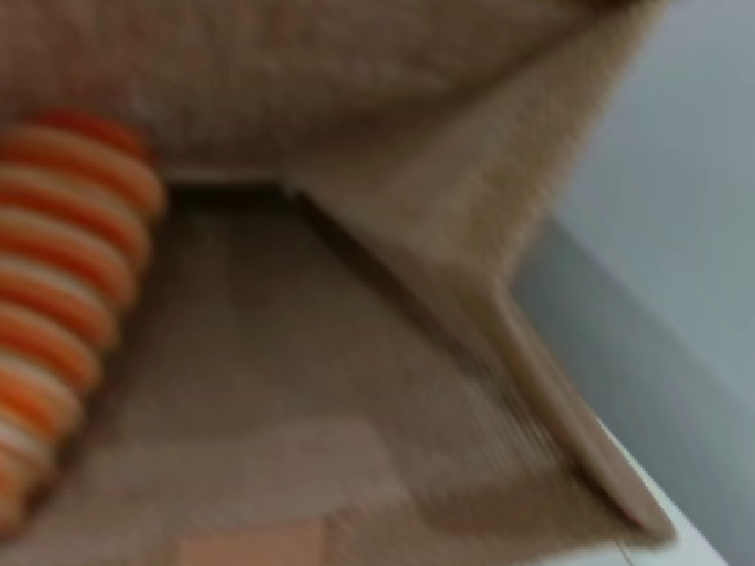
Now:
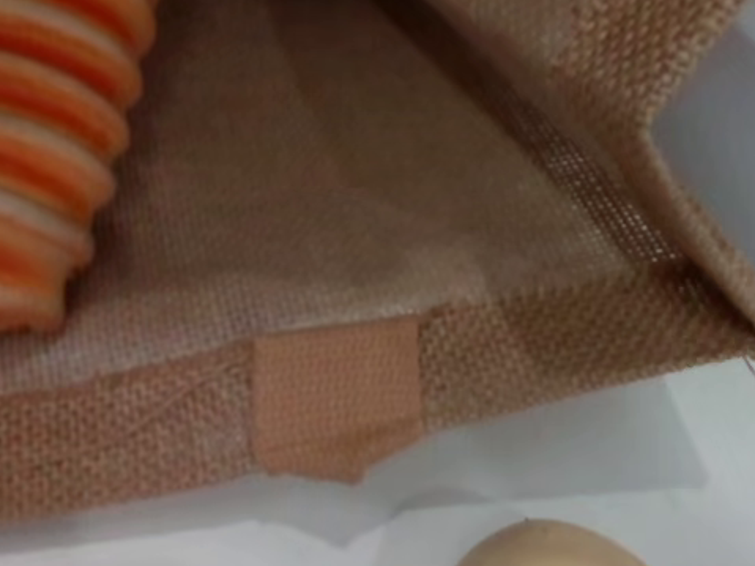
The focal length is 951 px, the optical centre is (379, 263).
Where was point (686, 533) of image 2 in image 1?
out of view
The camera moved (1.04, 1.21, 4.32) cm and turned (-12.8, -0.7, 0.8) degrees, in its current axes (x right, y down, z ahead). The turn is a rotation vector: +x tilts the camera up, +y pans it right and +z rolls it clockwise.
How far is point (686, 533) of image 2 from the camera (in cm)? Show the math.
In image 1: out of view, so can't triangulate
Depth by eye ≈ 21.6 cm
